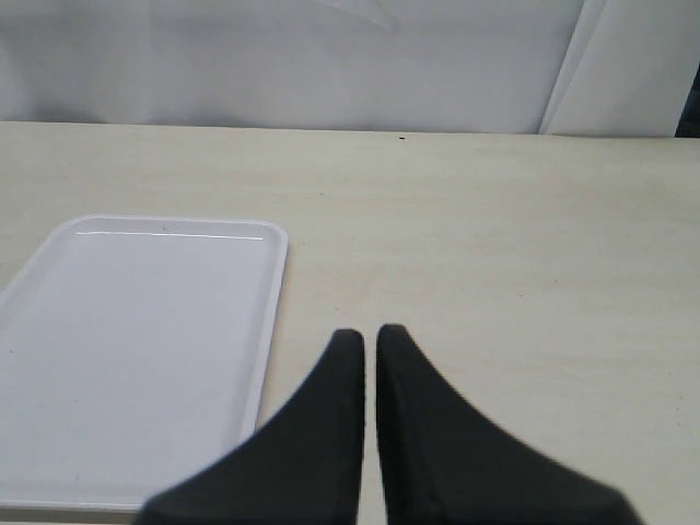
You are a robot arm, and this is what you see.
Input: From the camera, how far is the tray at <130, 351>? Roughly is fine.
Output: 37cm.
Input: From the camera, how far is point <412, 454>? Roughly is fine.
Output: 7cm.
Input: From the camera, how far is point <459, 499>? Roughly is fine.
Output: 5cm.
Input: From the camera, how far is point <382, 185>? Roughly is fine.
Output: 58cm.
Input: From the camera, how far is point <74, 352>? Roughly is fine.
Output: 37cm.
Input: From the camera, how far is point <513, 232>? Roughly is fine.
Output: 51cm.
